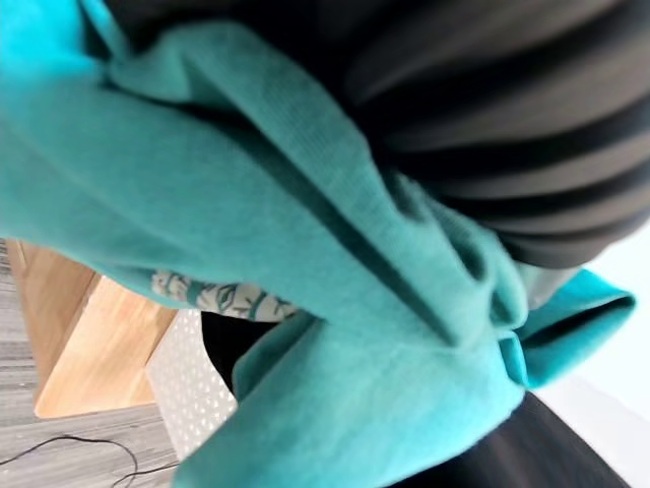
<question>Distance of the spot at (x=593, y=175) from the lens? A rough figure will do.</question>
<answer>about 0.06 metres</answer>
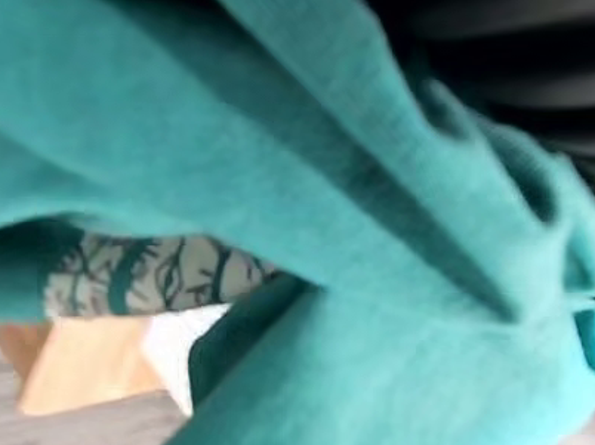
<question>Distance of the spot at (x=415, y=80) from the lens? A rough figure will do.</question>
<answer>about 0.06 metres</answer>
